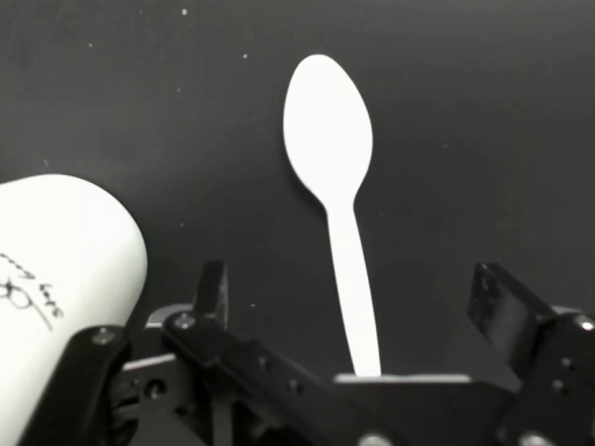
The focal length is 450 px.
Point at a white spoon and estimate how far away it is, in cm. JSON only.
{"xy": [326, 115], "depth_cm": 16.8}
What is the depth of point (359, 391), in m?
0.091
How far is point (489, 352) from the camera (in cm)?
20.1
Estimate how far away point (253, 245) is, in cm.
18.8
